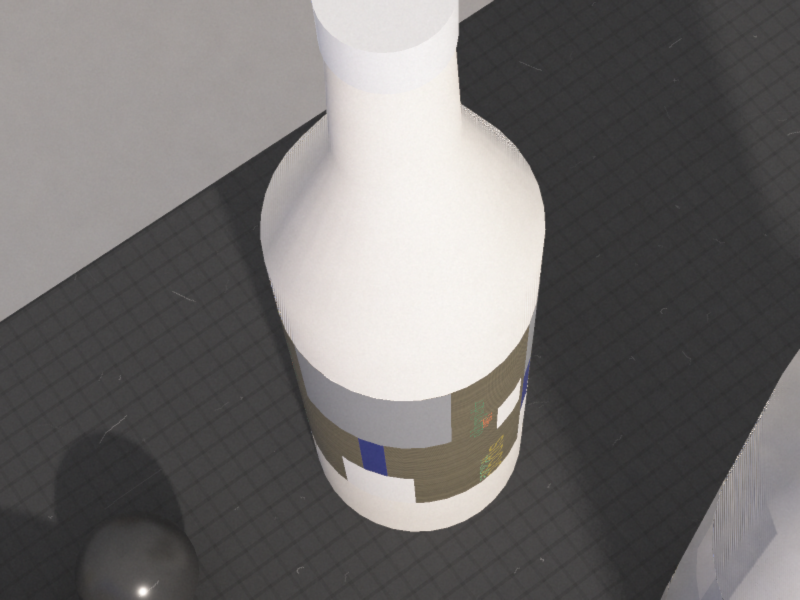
Is pixel [183, 587] farther from the camera than the bottle @ [405, 270]?

yes

Is pixel [302, 184] farther from the camera than pixel [35, 348]?

no

Is pixel [570, 476] farther from the camera than pixel [497, 430]?

yes

At what distance from the camera does pixel [50, 371] appear? Round it. Tell me briefly.

Roughly 0.63 m.

Need depth of pixel [785, 130] from the camera. Round it. Answer in a sentence.

Its depth is about 0.66 m.

What's the as-the-crow-flies distance from the bottle @ [405, 270] to pixel [35, 348]? Round it. Tell me briefly.

Looks like 0.27 m.

